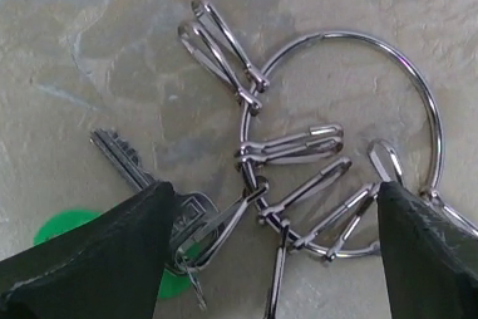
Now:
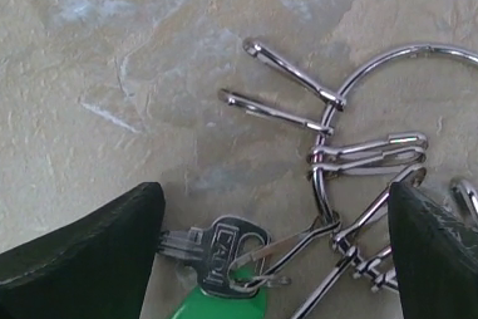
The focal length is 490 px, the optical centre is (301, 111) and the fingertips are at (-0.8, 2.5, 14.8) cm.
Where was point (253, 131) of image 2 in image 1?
[215, 101]
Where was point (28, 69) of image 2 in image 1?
out of view
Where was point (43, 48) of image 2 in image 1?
out of view
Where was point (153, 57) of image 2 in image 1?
[108, 33]
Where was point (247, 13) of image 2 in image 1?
out of view
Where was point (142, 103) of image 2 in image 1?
[101, 81]
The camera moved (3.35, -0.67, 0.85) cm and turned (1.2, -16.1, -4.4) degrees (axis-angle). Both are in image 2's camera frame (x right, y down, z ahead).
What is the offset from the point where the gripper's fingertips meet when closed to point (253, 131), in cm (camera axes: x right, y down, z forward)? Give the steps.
Same point in image 1: (215, 101)
Lens distortion: small
Without the rotation = (215, 101) rotated by (-1.2, 16.1, 4.4) degrees = (354, 110)
Disparity in x = 354 - 253 = 101 px
Pixels from centre = 354 - 301 = 53 px
Depth = (focal length * move right - pixels from centre * move ahead) / disparity = (490 * 3.35 - 53 * 0.85) / 101 = (1641.5 - 45.05) / 101 = 1596.45 / 101 = 15.8 cm
Right of the camera = (x - centre x) * depth / focal length = (253 - 301) * 15.8 / 490 = -1.5 cm
Down from the camera = (y - centre y) * depth / focal length = (131 - 111) * 15.8 / 490 = 0.6 cm
Offset = (right, down, depth) - fingertips = (-1.5, 0.6, 15.8) - (-0.8, 2.5, 14.8) = (-0.7, -1.9, 1.0) cm
Would closing now pinch that exact spot? no
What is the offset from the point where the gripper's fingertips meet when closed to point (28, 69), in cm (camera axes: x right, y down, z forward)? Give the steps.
Same point in image 1: out of view, so can't triangulate
Estimated depth ≈ 15.3 cm
Right of the camera = (x - centre x) * depth / focal length = (28 - 301) * 15.3 / 490 = -8.5 cm
Down from the camera = (y - centre y) * depth / focal length = (69 - 111) * 15.3 / 490 = -1.3 cm
Offset = (right, down, depth) - fingertips = (-8.5, -1.3, 15.3) - (-0.8, 2.5, 14.8) = (-7.7, -3.8, 0.5) cm
Would closing now pinch that exact spot? no
